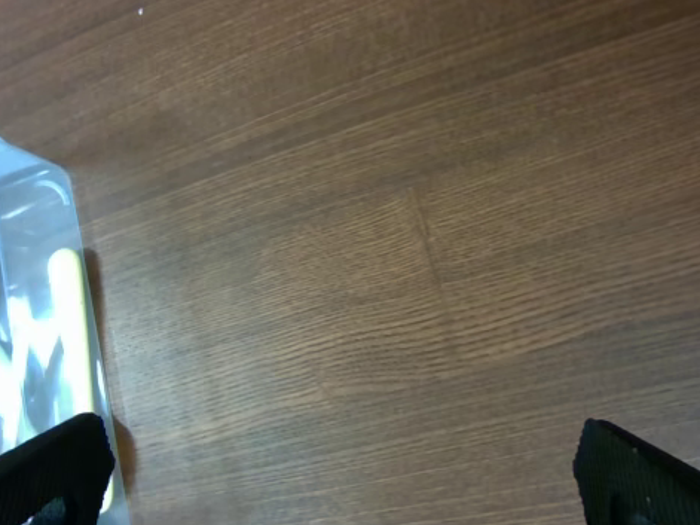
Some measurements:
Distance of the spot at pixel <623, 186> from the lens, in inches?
Approx. 9.6 inches
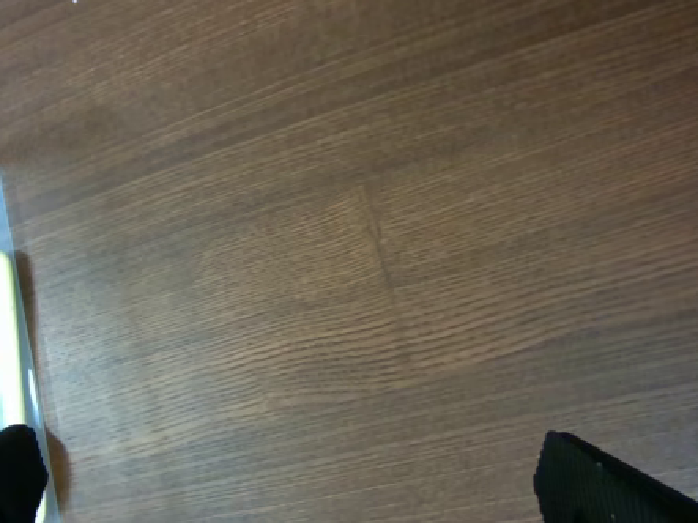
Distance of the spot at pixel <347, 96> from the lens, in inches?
Approx. 10.8 inches
